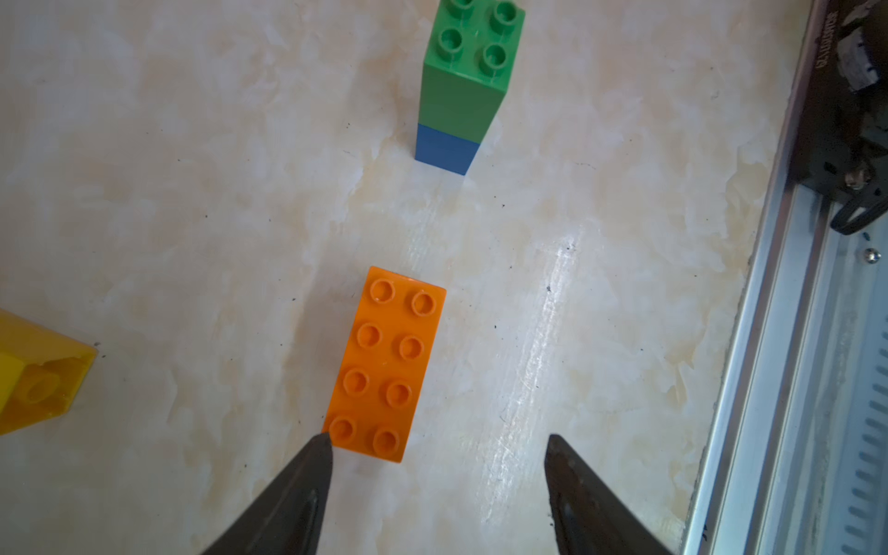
claw tip to the blue brick at pixel column 445, row 151 distance: 13cm
the green brick at pixel column 476, row 31 depth along approach from the jaw tips: 7cm
Wrist-cam up/down from the tool axis toward the green brick at pixel column 476, row 31: Up
left or right from the gripper to the green brick at pixel column 476, row 31: Right
